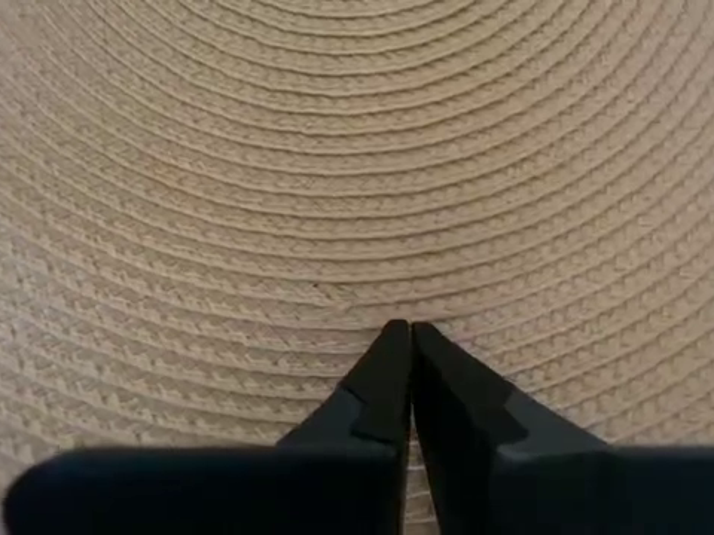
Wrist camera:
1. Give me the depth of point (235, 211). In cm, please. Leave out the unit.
11.2
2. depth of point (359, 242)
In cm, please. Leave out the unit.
11.2
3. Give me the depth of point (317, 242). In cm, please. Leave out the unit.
11.2
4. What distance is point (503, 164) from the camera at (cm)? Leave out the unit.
11.4
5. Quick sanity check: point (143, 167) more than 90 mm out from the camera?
Yes.
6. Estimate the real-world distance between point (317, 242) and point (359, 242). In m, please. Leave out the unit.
0.010
